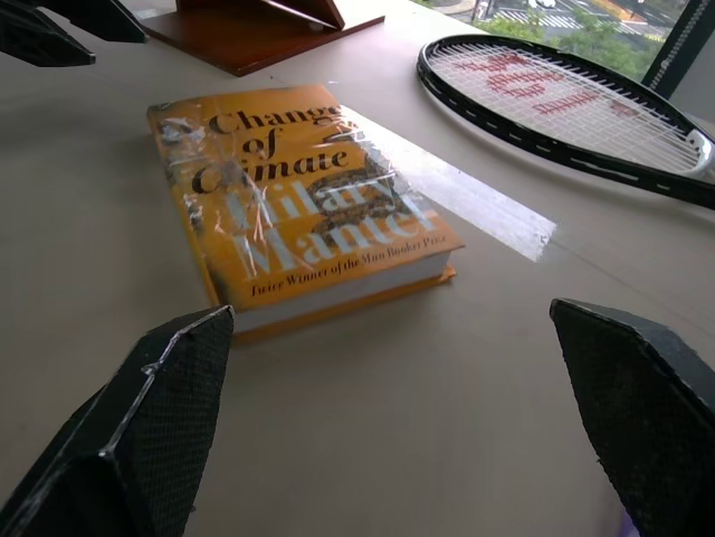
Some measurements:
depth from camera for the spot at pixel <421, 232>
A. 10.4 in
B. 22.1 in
A.
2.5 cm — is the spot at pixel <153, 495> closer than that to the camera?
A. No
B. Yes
A.
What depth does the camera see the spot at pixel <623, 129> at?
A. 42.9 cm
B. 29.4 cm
A.
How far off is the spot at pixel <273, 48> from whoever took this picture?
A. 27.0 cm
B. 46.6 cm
B.
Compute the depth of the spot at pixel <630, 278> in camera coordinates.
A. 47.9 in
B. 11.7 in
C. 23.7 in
B.
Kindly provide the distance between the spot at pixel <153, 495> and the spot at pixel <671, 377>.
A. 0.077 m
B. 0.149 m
A.
